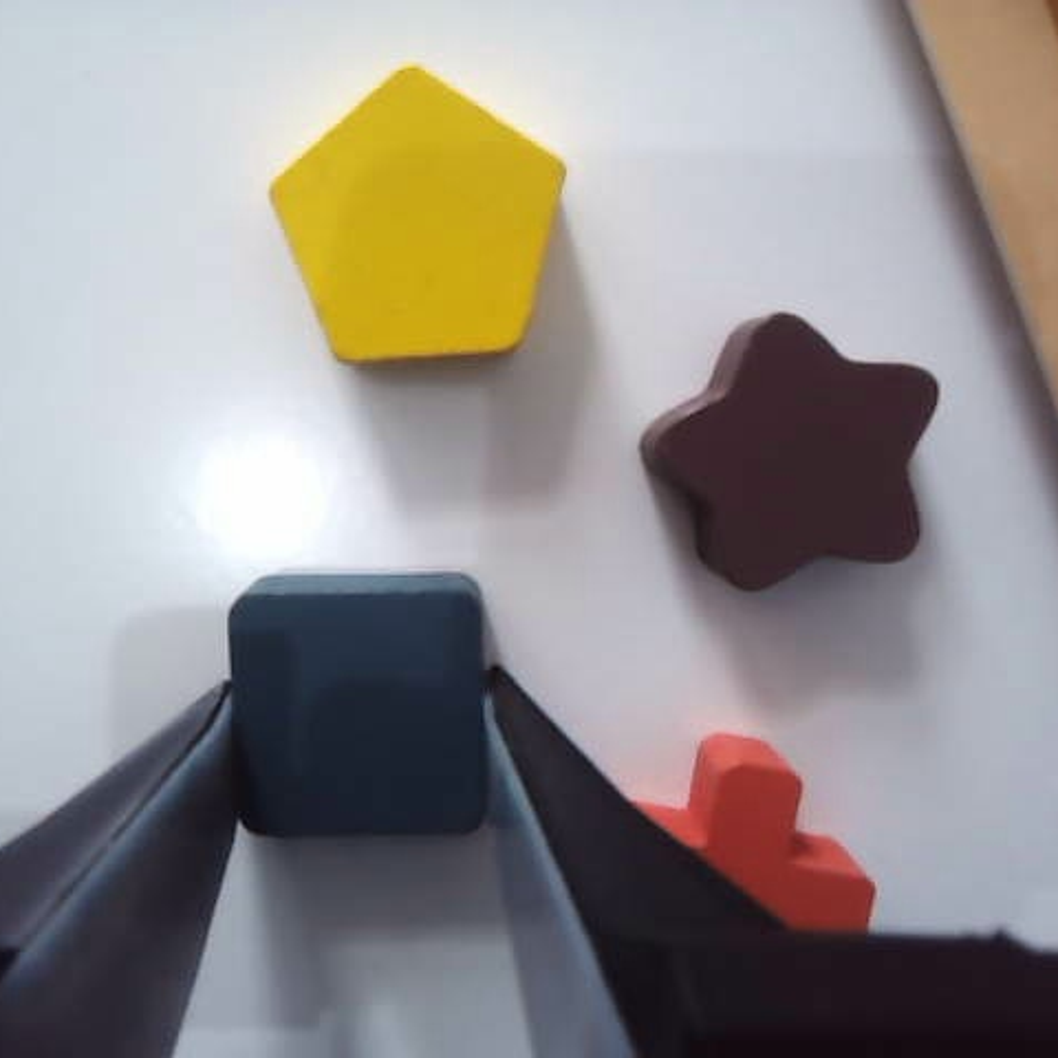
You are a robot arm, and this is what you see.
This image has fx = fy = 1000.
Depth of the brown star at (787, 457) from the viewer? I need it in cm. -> Roughly 12.1 cm from the viewpoint.
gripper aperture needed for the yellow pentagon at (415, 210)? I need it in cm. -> Around 3.3 cm across.
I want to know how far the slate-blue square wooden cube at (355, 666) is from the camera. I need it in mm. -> I'd say 126 mm.
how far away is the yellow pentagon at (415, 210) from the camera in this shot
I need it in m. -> 0.120 m from the camera.
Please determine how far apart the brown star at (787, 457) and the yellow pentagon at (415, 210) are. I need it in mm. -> Close to 54 mm.
